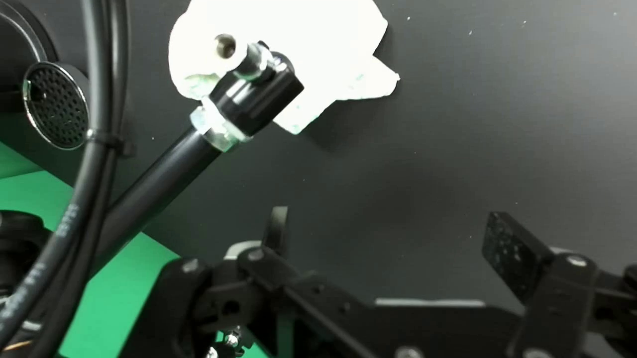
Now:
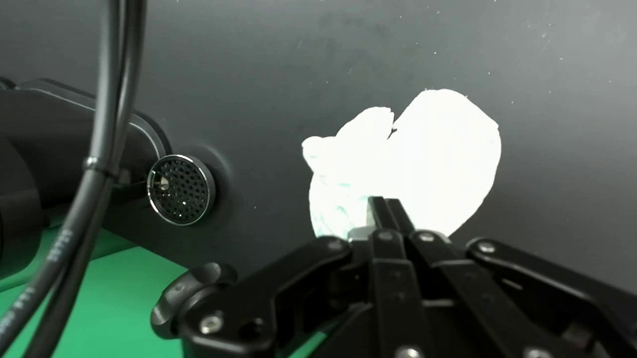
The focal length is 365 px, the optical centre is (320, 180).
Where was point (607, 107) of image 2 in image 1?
[601, 53]
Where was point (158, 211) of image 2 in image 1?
[39, 129]
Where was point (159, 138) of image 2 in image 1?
[37, 37]
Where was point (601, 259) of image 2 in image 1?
hidden
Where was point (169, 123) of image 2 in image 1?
[51, 19]
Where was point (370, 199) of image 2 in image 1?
moved
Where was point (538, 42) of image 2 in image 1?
out of view
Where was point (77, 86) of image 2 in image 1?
out of view
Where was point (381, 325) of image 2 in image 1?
on the gripper
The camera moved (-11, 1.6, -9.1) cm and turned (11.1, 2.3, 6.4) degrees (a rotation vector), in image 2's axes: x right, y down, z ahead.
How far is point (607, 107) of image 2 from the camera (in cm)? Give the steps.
Same point in image 1: (601, 53)
Lens distortion: small
With the camera's turn undone = (601, 53) rotated by (-11.1, -2.3, -6.4) degrees = (554, 104)
Parallax in x = 554 - 607 = -53 px
Pixels from centre = 554 - 320 = 234 px
Depth = (focal length × move right - pixels from centre × move ahead) / parallax = (365 × (-11) - 234 × (-9.1)) / (-53) = (-4015 - (-2129.4)) / (-53) = -1885.6 / (-53) = 35.6 cm
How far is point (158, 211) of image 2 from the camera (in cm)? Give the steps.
Same point in image 1: (39, 129)
Lens distortion: small
With the camera's turn undone = (39, 129) rotated by (-11.1, -2.3, -6.4) degrees = (15, 233)
Parallax in x = 15 - 158 = -143 px
Pixels from centre = 15 - 320 = -305 px
Depth = (focal length × move right - pixels from centre × move ahead) / parallax = (365 × (-11) - (-305) × (-9.1)) / (-143) = (-4015 - 2775.5) / (-143) = -6790.5 / (-143) = 47.5 cm
